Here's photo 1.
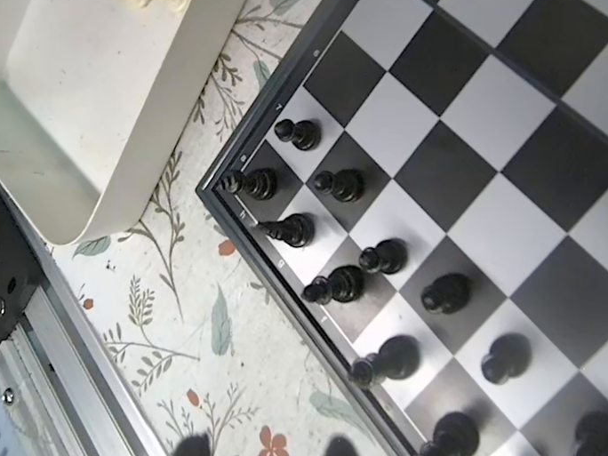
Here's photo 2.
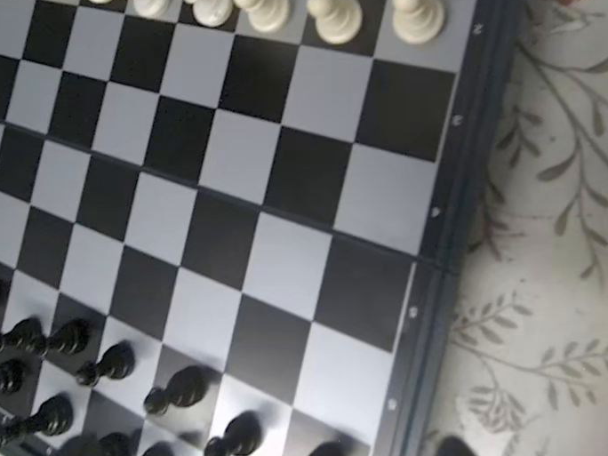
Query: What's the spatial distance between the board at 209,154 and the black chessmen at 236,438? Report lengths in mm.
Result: 91
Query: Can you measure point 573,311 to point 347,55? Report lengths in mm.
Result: 102
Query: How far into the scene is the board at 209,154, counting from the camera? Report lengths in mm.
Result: 219
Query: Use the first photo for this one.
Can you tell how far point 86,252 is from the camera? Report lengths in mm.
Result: 348
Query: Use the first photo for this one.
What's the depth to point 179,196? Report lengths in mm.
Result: 311
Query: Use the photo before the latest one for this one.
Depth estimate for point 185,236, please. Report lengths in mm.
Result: 309
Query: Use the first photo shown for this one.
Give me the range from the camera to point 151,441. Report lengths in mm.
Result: 320
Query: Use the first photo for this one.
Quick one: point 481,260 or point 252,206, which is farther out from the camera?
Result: point 252,206
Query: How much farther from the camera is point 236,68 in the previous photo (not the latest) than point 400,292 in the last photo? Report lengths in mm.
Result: 99
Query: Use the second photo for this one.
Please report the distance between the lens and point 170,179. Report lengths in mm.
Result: 226
